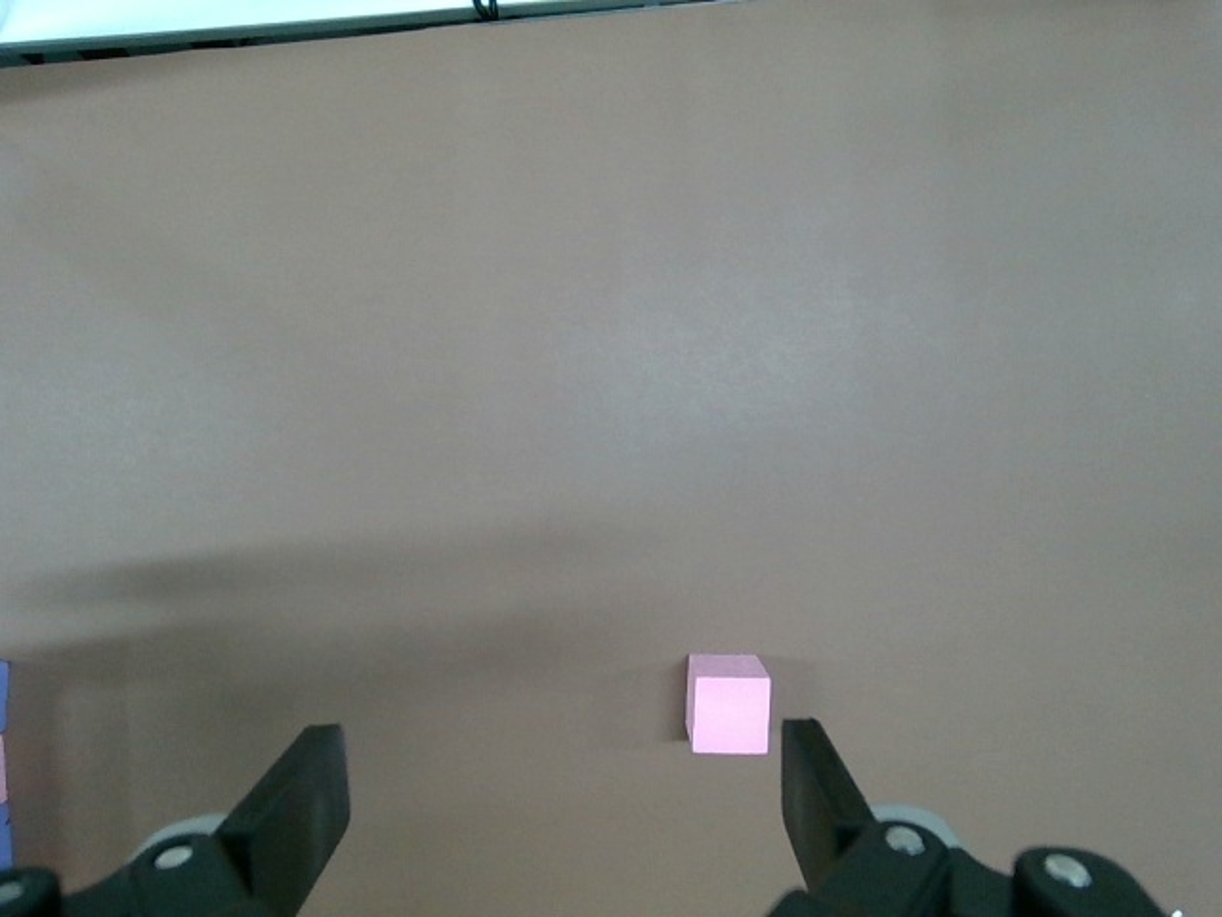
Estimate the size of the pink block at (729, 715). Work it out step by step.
True size ≈ 7.7 cm
Edge pixels: (729, 656), (729, 753)
Size in the image = 753 - 656 = 97 px
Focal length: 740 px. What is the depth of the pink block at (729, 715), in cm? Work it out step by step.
Depth = focal length × true size / size in the image = 740 × 7.7 / 97 = 58.7 cm
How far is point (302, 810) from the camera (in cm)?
12.8
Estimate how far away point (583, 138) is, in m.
0.619
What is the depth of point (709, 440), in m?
0.631
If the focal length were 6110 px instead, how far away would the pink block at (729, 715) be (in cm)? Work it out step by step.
Depth = focal length × true size / size in the image = 6110 × 7.7 / 97 = 485.0 cm
